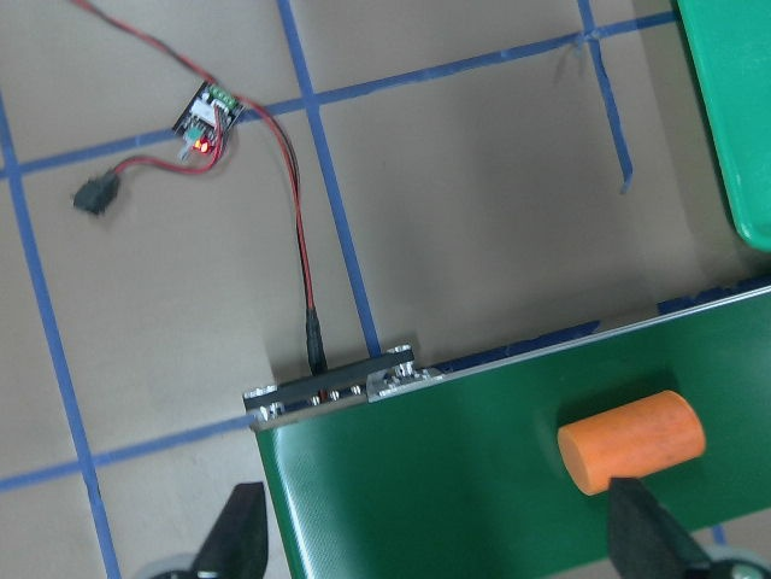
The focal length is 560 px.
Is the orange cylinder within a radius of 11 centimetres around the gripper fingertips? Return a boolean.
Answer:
False
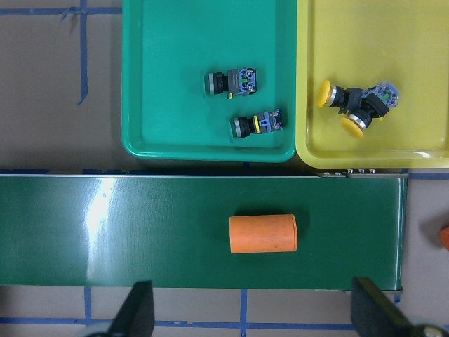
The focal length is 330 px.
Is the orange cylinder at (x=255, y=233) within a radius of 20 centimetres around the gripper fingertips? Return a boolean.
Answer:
False
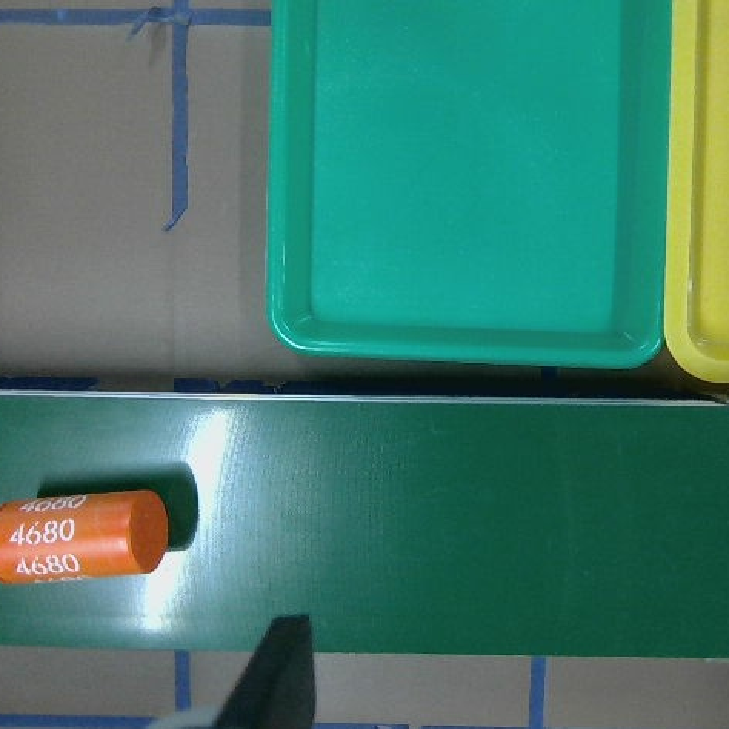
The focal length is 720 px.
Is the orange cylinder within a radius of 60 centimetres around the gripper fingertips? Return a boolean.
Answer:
True
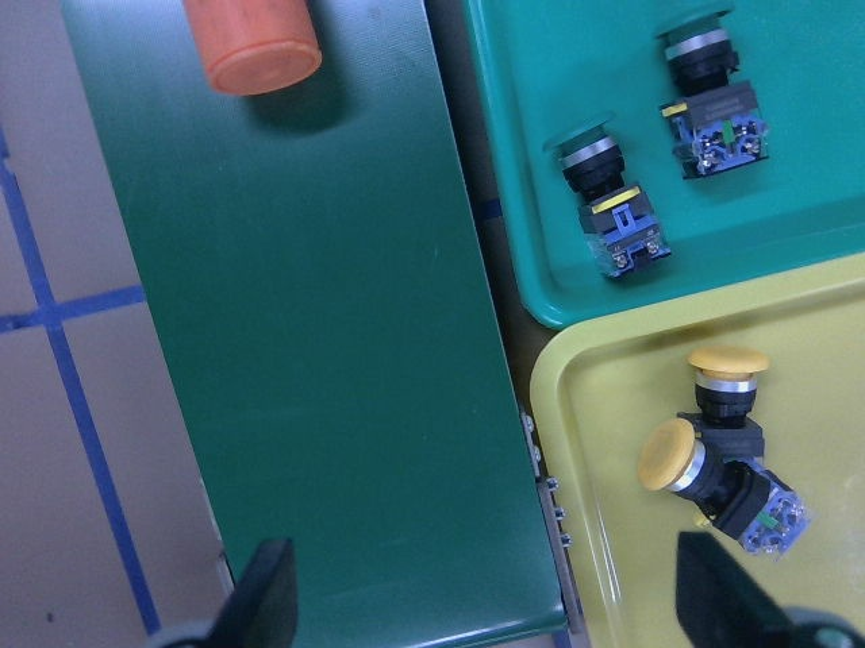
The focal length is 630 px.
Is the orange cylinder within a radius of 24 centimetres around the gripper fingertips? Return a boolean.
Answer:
True
